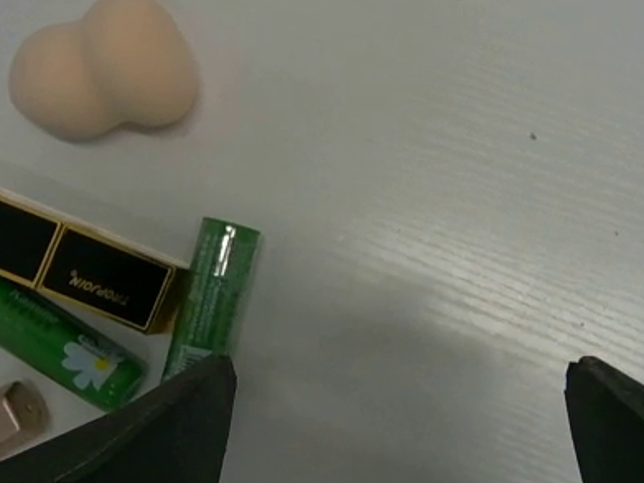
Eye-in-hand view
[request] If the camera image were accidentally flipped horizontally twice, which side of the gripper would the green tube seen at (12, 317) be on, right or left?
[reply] left
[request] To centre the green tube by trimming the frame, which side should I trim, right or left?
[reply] right
